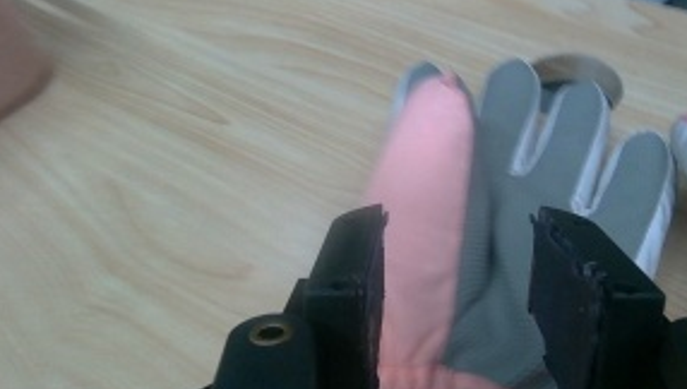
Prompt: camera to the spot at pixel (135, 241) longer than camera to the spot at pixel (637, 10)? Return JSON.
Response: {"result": false}

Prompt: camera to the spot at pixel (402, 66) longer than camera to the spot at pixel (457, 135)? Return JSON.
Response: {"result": true}

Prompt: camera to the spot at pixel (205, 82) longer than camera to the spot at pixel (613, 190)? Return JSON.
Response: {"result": true}

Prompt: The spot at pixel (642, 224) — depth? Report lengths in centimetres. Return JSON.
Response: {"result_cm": 16.5}

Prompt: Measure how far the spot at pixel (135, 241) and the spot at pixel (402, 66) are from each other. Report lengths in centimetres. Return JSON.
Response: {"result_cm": 15.8}

